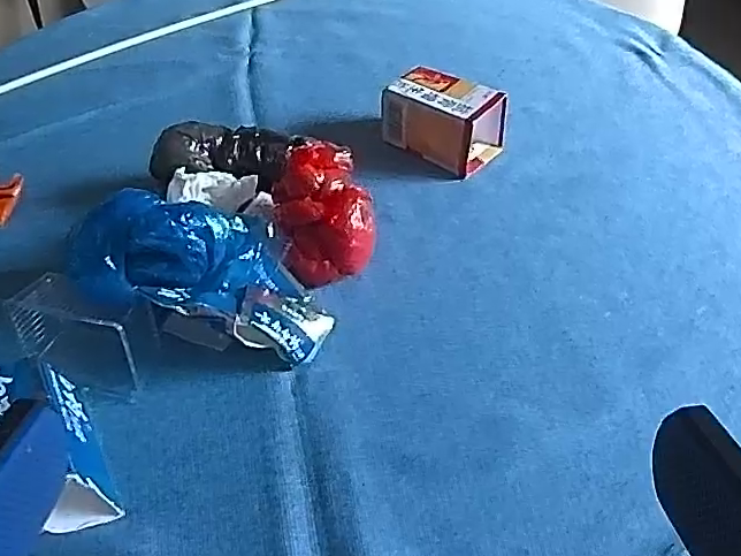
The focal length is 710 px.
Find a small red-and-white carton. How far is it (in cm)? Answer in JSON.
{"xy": [444, 117], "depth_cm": 49.5}
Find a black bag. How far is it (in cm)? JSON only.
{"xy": [218, 146], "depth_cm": 47.5}
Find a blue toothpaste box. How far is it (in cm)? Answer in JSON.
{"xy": [83, 446], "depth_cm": 31.1}
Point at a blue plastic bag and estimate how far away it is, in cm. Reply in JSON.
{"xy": [160, 250], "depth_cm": 37.9}
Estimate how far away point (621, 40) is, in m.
0.680
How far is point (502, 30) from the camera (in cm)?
70.9
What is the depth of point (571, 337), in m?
0.381
